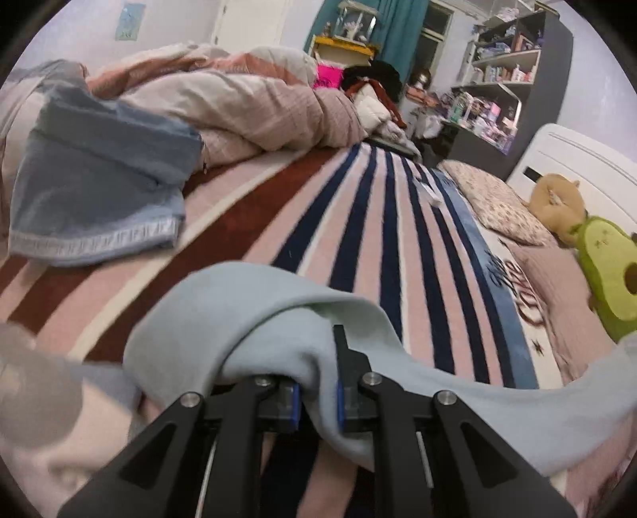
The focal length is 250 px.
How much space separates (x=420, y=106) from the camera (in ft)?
6.67

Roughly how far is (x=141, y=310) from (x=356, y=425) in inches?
8.64

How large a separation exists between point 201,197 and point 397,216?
0.38 m

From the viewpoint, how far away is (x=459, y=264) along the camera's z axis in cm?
41.1

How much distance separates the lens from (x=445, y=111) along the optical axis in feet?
5.89

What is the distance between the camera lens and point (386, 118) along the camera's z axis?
1.43 metres

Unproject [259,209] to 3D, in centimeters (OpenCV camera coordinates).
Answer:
(-8.9, -9.3, 36.9)

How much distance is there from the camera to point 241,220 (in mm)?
337

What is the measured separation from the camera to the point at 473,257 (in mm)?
449

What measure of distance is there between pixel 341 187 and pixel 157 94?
44.2cm

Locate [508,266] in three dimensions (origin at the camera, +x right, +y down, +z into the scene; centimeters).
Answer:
(47.2, -0.4, 46.4)

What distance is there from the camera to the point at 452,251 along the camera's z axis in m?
0.44

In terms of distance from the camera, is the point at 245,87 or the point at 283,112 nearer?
the point at 245,87

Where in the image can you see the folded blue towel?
(100, 191)

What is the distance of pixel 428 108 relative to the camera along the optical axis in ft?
6.33

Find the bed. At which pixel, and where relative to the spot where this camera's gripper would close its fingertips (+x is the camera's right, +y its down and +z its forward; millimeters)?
(358, 207), offset (85, -155, 341)

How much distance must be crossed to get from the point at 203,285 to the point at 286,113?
1.572ft

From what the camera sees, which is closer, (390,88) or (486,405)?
(486,405)

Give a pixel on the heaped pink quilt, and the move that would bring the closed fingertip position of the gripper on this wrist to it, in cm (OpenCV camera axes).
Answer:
(247, 108), offset (-14.1, -36.3, 27.8)

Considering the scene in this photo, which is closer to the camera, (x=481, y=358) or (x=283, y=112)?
(x=481, y=358)
